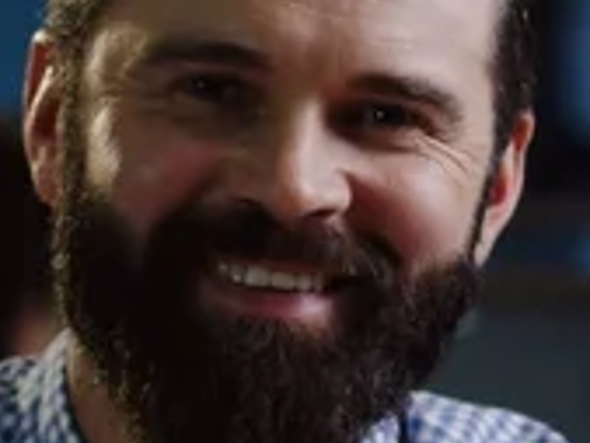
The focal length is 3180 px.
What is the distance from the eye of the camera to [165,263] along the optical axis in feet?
4.19

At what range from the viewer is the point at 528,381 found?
244cm

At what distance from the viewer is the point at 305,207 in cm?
127

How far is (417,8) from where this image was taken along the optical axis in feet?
4.31

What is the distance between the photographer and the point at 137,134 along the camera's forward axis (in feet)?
4.22

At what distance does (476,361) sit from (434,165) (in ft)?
3.71

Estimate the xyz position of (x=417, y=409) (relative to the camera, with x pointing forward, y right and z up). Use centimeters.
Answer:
(147, 6, -9)

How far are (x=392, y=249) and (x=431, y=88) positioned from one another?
0.22 feet

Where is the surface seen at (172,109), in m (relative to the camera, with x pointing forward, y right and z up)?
(1.28, -0.05, 0.04)

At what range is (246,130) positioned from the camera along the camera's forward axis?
128 centimetres

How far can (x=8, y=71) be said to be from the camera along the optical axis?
4052 millimetres

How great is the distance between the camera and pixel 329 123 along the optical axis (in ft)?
4.25

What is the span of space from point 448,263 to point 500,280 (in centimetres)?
133

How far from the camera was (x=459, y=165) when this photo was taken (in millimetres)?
1333

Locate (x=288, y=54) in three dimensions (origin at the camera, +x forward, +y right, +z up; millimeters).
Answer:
(1279, -3, 67)

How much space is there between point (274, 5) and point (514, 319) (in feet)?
4.03

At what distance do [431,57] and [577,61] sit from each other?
238 inches

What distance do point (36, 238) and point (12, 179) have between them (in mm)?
60
